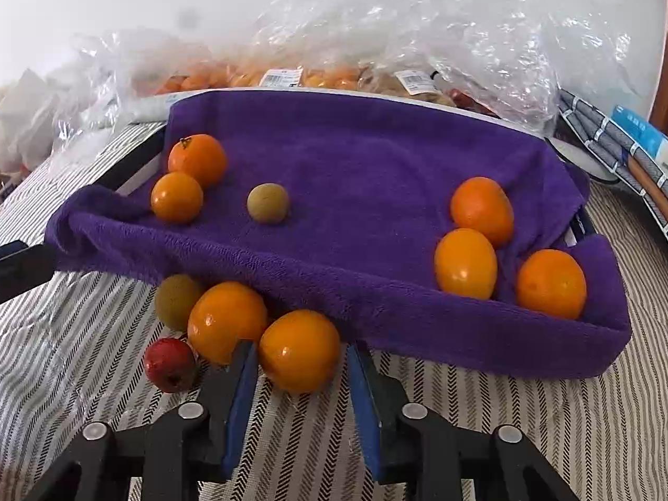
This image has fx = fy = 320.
Measured against the purple towel at (349, 163), the greenish-brown fruit at (177, 302) falls to the left in the image.
The purple towel at (349, 163), when compared with the small red fruit at (169, 365) in the photo, sits on the right.
the location of the purple towel at (349, 163) relative to the small brownish fruit at (268, 203), in camera left/right, up/down, forward/back: 5 centimetres right, 4 centimetres up and 5 centimetres forward
Vertical direction of the purple towel at (349, 163) from the small red fruit at (169, 365) in the frame: up
The way the greenish-brown fruit at (177, 302) must go, vertically in the frame, to land at the purple towel at (349, 163) is up.
Pushing the greenish-brown fruit at (177, 302) to the purple towel at (349, 163) moves it, in depth from the camera, farther
